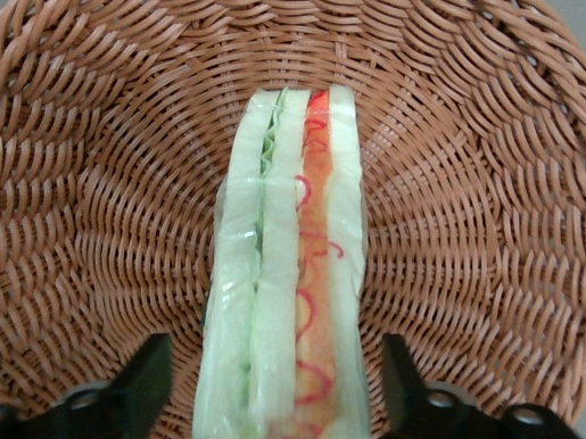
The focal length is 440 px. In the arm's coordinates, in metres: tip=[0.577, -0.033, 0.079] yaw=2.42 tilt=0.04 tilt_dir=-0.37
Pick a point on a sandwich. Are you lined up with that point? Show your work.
Sandwich: pixel (287, 292)
Spot straight below the gripper: (279, 348)
Gap right in the image ≈ 0.007 m
Gap up in the image ≈ 0.031 m
Image right, in the arm's axes = (cos(yaw), sin(yaw)) = (cos(2.42), sin(2.42)) = (-0.751, 0.661)
Image up, in the arm's axes = (-sin(yaw), cos(yaw)) = (-0.661, -0.751)
Move = gap right × image right + gap up × image up = 0.007 × (-0.751, 0.661) + 0.031 × (-0.661, -0.751) = (-0.026, -0.019) m
New position = tip + move = (0.577, -0.033) + (-0.026, -0.019) = (0.551, -0.052) m
Length of the move = √((-0.026)² + (-0.019)²) = 0.032 m
Lined up (within 0.02 m)? 0.032 ≥ 0.02, so no
